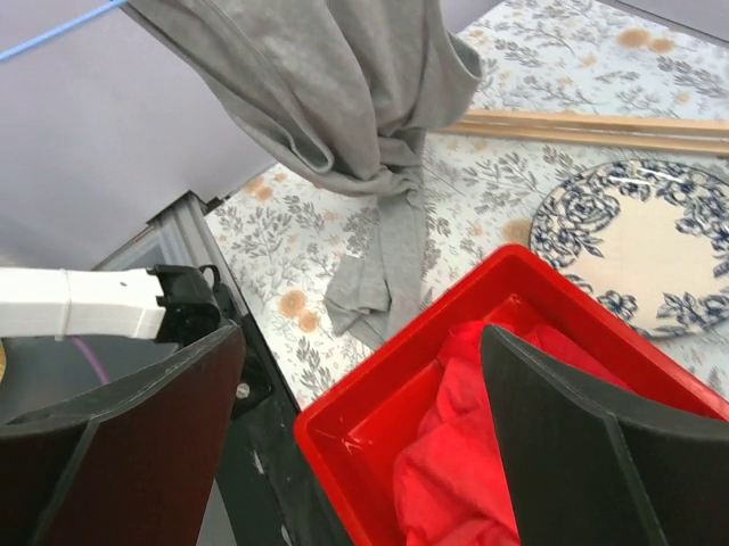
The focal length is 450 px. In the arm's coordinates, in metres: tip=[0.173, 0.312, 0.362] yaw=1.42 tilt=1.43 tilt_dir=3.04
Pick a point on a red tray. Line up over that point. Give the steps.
Red tray: pixel (376, 427)
Spot straight below the gripper: (474, 467)
Error right in the image: about -0.105 m
Error up in the image: about 0.055 m
Image right, in the arm's axes = (cos(yaw), sin(yaw)) = (cos(1.42), sin(1.42)) = (0.150, 0.989)
Image up, in the arm's axes = (-sin(yaw), cos(yaw)) = (-0.989, 0.150)
Move = error right * image right + error up * image up = -0.105 * (0.150, 0.989) + 0.055 * (-0.989, 0.150) = (-0.070, -0.096) m
Target = tip + move = (0.173, 0.312) + (-0.070, -0.096) = (0.103, 0.216) m
Length of the move = sqrt((-0.070)^2 + (-0.096)^2) = 0.119 m
Lined up before the move (within 0.02 m)? 0.119 >= 0.02, so no
